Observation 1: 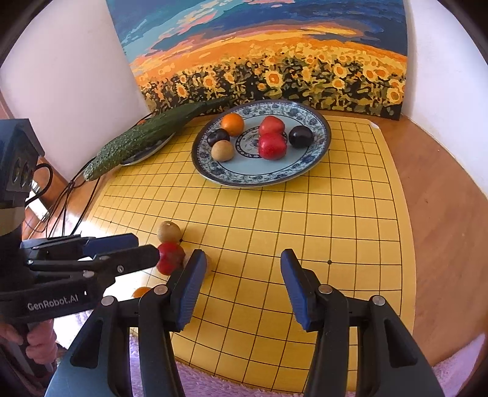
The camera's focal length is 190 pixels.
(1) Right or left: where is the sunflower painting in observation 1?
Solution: right
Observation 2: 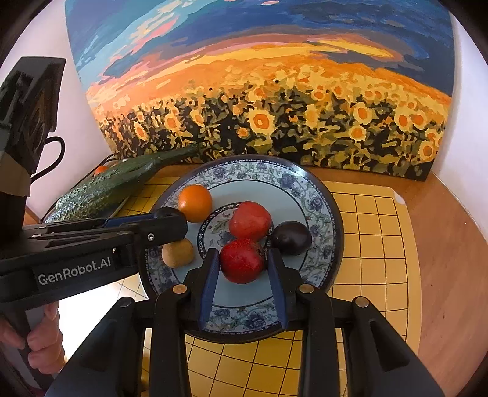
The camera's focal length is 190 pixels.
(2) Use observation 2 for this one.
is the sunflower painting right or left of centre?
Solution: right
